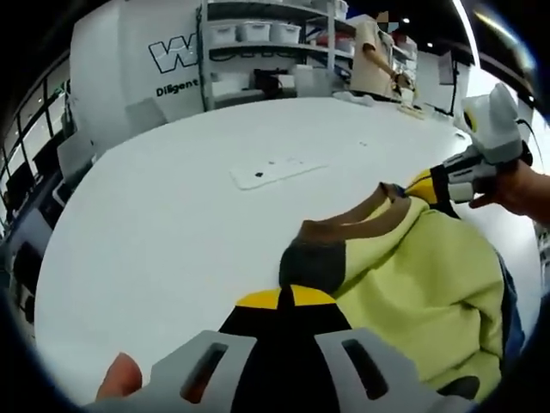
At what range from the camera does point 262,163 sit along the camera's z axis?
0.865 feet

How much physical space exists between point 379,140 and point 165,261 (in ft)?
1.443

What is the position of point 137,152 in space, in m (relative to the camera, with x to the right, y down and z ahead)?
(-0.385, -0.146, 0.372)

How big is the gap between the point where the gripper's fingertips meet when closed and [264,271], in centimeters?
1.5

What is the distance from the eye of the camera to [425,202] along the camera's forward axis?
15.0cm

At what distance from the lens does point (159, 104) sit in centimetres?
157.8

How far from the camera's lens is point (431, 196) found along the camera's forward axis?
153 mm

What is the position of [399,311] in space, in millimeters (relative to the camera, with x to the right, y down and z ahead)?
(82, 71, 89)

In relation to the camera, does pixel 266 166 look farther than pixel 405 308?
Yes

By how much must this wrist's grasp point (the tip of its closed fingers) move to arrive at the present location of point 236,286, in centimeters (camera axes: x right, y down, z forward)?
(-2.9, 1.0, 0.1)

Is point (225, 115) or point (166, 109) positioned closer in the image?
point (225, 115)

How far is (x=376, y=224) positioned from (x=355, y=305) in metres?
0.068

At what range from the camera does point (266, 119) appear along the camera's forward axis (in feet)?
1.512

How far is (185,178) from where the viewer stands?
0.243m

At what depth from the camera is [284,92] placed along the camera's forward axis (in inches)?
66.31

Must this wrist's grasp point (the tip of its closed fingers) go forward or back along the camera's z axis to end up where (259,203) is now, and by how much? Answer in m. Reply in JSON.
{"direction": "forward", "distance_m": 0.072}

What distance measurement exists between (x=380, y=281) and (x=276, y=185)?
0.156 metres

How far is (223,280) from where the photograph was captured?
0.129 m

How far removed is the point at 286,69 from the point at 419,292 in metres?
2.861

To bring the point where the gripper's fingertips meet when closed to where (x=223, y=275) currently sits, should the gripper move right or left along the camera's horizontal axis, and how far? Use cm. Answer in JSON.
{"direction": "left", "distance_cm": 4.1}

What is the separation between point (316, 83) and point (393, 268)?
2.169m

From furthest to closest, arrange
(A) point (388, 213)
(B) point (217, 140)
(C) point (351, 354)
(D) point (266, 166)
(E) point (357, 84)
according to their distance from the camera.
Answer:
(E) point (357, 84) > (B) point (217, 140) > (D) point (266, 166) > (A) point (388, 213) > (C) point (351, 354)

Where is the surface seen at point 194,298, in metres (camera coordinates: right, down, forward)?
(-0.064, 0.071, 0.116)

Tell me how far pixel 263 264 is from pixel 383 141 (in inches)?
14.93

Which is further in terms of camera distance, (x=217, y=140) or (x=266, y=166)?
(x=217, y=140)

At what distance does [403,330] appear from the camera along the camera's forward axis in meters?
0.079

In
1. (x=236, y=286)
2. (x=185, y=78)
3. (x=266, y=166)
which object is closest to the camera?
(x=236, y=286)
